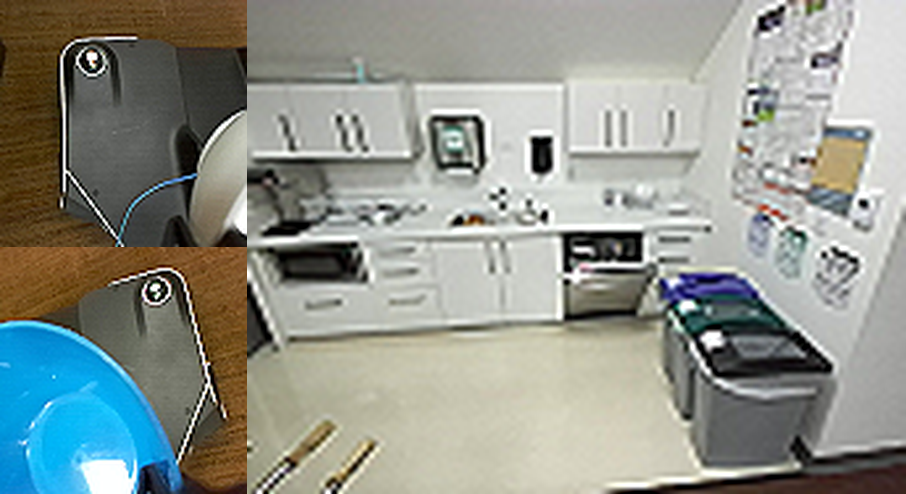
What is the true 3D distance from the point at x=187, y=93 to the point at x=69, y=53?

About 25.1 cm, straight-line.

In the actual world, the point at x=153, y=80 is how far from the point at x=27, y=159?

I get 42.2 cm.

Is the gap between the camera and the point at x=187, y=93 smaller than 20 cm?

no

What's the z-distance of the point at x=11, y=90 from the camera?

It's 69.9 cm away.

I'm trying to figure out if the point at x=27, y=159 or the point at x=177, y=114 is closer to the camera. Which?

The point at x=177, y=114 sits closer.

Depth reading at the point at x=116, y=101?

Maybe 44.1 cm.

depth from camera for the point at x=69, y=53

45.2 cm.

does the camera sit more than 110 cm from the point at x=153, y=80

no

